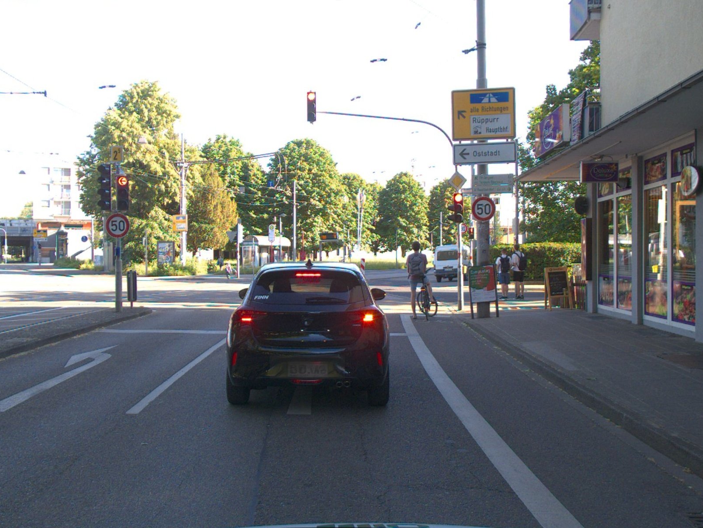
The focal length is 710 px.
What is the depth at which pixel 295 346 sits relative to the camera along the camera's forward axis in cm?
688

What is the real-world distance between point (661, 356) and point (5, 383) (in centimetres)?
840

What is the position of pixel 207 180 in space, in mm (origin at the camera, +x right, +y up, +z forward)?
(-12833, 7075, 62990)

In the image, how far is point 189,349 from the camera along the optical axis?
11.7 metres

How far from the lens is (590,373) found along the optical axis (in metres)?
8.62

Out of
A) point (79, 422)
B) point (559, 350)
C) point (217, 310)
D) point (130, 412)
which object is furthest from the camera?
point (217, 310)

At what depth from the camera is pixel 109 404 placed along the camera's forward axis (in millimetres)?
7201

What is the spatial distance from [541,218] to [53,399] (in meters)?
37.5

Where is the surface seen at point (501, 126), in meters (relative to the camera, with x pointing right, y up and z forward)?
(3.69, 3.23, 17.51)

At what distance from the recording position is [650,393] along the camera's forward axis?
7390 mm

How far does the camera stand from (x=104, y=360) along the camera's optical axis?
1023cm

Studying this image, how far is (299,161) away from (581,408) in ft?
221

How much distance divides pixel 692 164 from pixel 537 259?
2555cm

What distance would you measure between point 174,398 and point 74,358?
3.74m

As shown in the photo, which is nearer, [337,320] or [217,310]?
[337,320]

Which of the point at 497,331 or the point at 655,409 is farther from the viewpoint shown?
the point at 497,331

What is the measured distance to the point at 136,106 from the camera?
58.7m

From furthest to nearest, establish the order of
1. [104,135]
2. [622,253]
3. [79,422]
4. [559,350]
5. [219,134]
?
[219,134], [104,135], [622,253], [559,350], [79,422]

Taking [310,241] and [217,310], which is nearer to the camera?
[217,310]

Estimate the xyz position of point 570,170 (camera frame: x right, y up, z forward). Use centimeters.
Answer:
(517, 210, 1682)

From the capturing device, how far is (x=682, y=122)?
1062cm

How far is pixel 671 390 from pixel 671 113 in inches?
164

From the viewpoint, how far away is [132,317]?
54.8 feet
